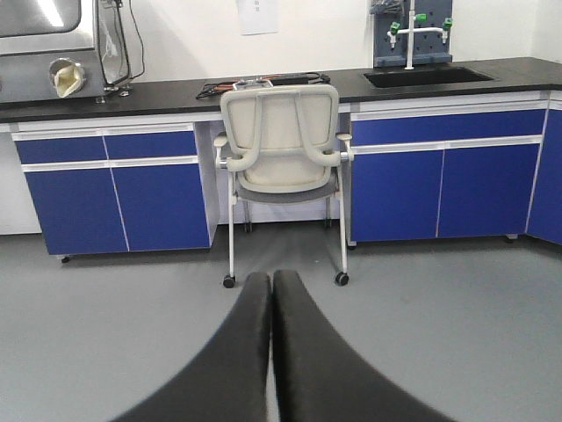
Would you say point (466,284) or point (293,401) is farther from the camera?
point (466,284)
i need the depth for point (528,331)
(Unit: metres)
1.49 m.
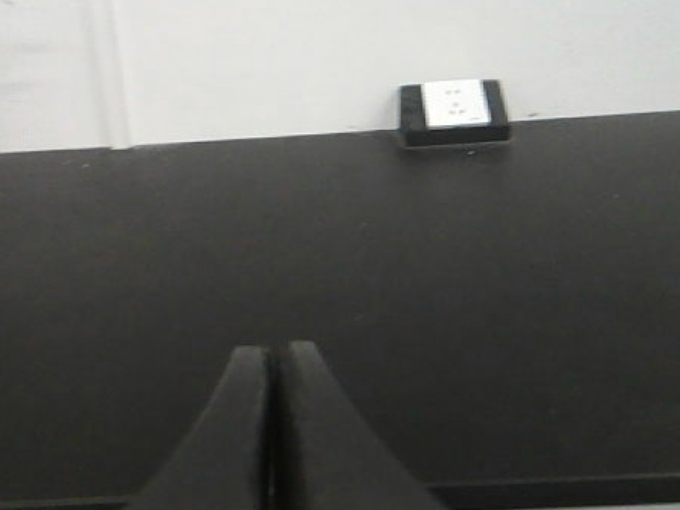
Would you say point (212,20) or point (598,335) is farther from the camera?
point (212,20)
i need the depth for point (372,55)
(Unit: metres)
1.10 m.
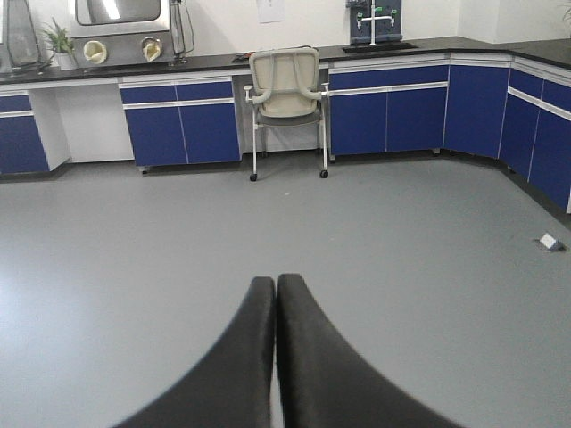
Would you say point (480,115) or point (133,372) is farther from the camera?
point (480,115)
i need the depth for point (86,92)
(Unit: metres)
3.34 m.
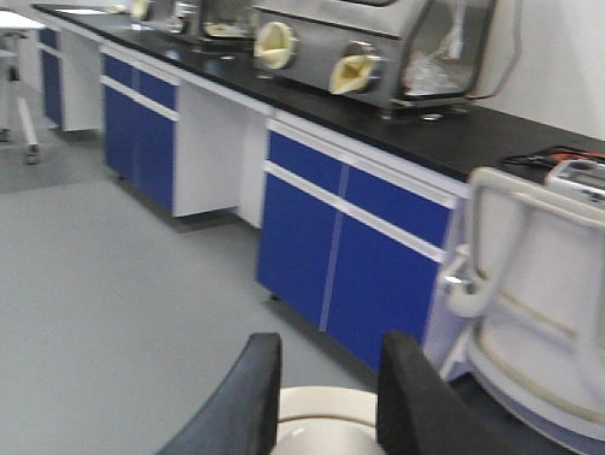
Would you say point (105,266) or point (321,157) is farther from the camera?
point (105,266)
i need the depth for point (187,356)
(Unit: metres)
1.85 m.
